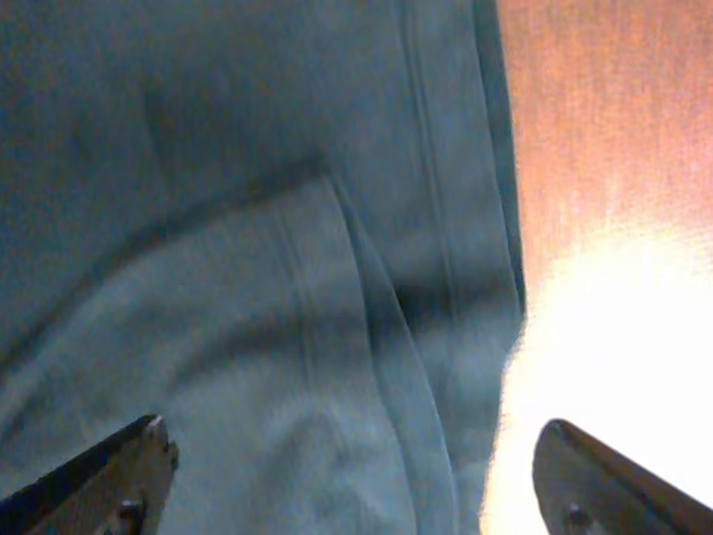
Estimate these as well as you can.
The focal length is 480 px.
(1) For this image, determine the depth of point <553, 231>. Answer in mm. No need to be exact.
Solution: 173 mm
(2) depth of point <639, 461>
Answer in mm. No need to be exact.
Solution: 185 mm
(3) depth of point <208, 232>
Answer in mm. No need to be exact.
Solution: 188 mm
